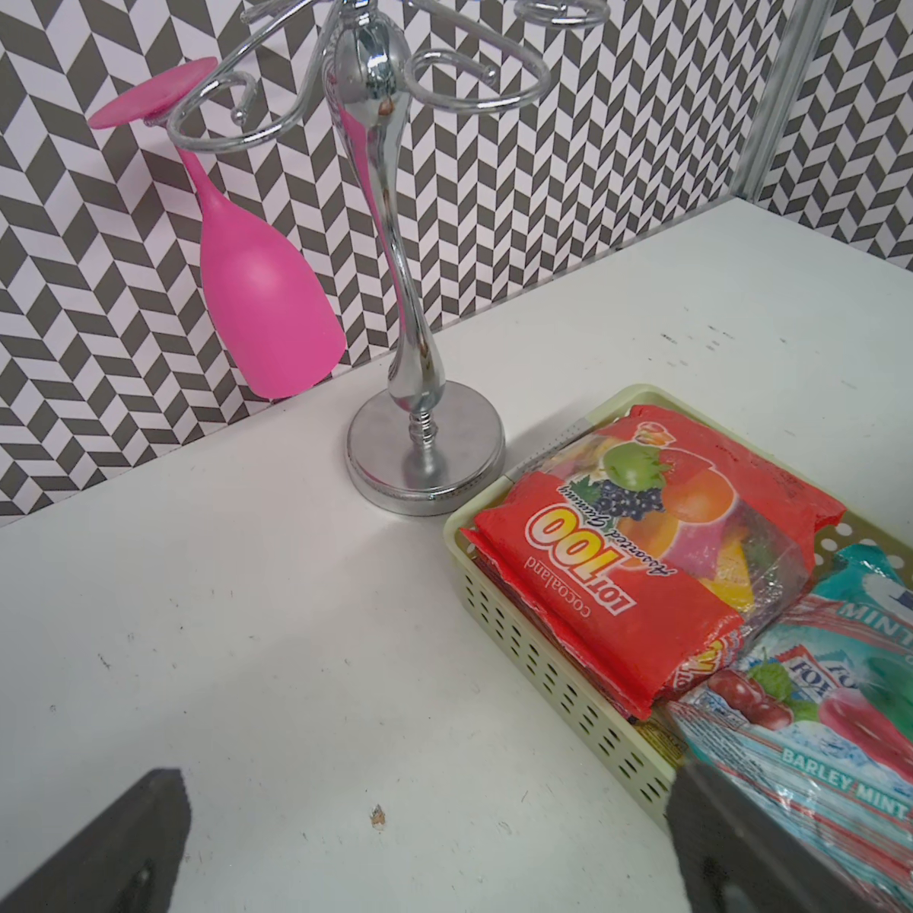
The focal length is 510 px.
**The gripper's maximum opening is 0.2 m. Is the red bag seen at (650, 546) narrow enough to go between the fingers?
A. No
B. Yes**
B

**In comparison with the chrome stand seen at (427, 442), is the red bag seen at (650, 546) positioned left or right in the photo?
A. right
B. left**
A

**Locate the chrome stand seen at (427, 442) first; is the basket seen at (641, 749) on its left or right side in the image?
A. left
B. right**
B

